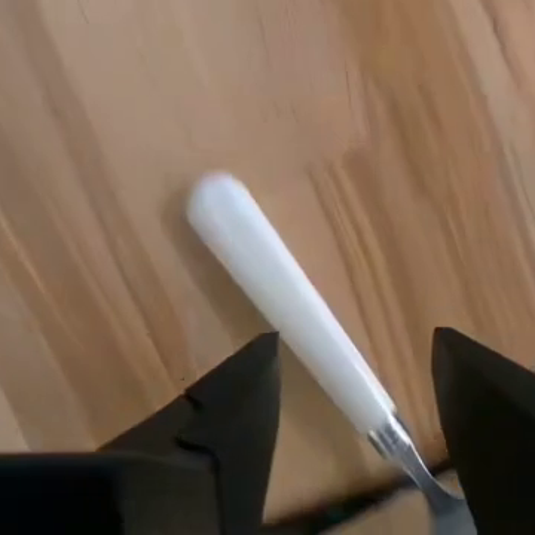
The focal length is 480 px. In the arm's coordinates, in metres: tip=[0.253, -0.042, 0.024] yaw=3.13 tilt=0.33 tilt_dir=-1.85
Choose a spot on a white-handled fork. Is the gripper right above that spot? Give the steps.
White-handled fork: at (290, 303)
Going straight down, the gripper lands at: (339, 329)
Gap right in the image: about -0.014 m
Gap up in the image: about 0.008 m
Image right, in the arm's axes = (cos(yaw), sin(yaw)) = (cos(3.13), sin(3.13)) = (-1.000, 0.012)
Image up, in the arm's axes = (-sin(yaw), cos(yaw)) = (-0.012, -1.000)
Move = gap right * image right + gap up * image up = -0.014 * (-1.000, 0.012) + 0.008 * (-0.012, -1.000) = (0.014, -0.008) m
New position = tip + move = (0.253, -0.042) + (0.014, -0.008) = (0.267, -0.050) m
Length of the move = sqrt(0.014^2 + (-0.008)^2) = 0.016 m
Lined up (within 0.02 m)? 0.016 < 0.02, so yes
